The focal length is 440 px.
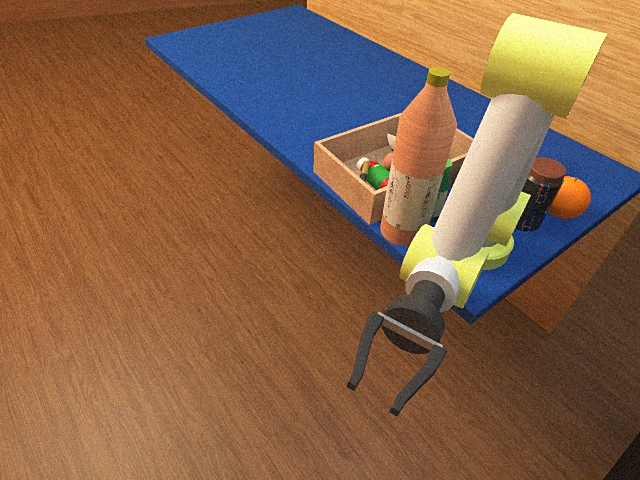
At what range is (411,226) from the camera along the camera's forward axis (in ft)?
2.549

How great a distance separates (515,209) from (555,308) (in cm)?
88.0

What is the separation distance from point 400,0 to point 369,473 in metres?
1.390

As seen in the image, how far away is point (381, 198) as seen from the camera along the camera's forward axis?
0.818 m

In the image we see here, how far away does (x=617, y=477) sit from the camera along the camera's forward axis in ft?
3.411

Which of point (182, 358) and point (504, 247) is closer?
point (504, 247)

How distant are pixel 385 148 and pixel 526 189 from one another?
1.137 ft

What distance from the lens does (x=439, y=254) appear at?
62.4 cm

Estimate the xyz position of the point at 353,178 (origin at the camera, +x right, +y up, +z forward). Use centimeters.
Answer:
(6.4, 11.7, 83.6)

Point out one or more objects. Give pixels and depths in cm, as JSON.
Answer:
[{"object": "jar", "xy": [541, 192], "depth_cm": 77.8}]

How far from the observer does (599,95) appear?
1046 millimetres

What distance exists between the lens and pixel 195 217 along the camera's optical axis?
5.952ft

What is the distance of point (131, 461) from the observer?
1.151 metres

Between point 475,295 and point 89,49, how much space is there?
3.144 meters

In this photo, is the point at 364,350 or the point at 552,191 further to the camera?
the point at 552,191

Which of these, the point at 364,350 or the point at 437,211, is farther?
the point at 437,211

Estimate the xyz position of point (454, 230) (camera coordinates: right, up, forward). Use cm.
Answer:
(18.3, 1.3, 60.0)

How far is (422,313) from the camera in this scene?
52.8 cm
